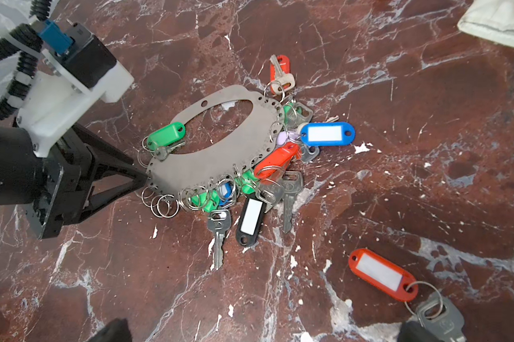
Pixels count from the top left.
Suppose the gripper grabbed at its current spot and missed the blue tag at pixel 327,132; from the camera's view, was the miss to the right or left of the blue tag at pixel 327,132? Answer in JSON. -> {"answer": "left"}
Suppose the image is cut in two down the middle and only the right piece is saved. Is the red-orange key at pixel 378,271 in the saved piece? Answer in JSON. -> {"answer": "yes"}
On a centred gripper, which side is a bumper pad against the red-orange key at pixel 378,271 least needed, left or right? Answer in JSON. -> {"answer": "left"}
From the wrist camera's view, if the gripper slides left, is it moving toward or away from the blue tag at pixel 327,132? Answer in JSON. -> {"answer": "away from"}
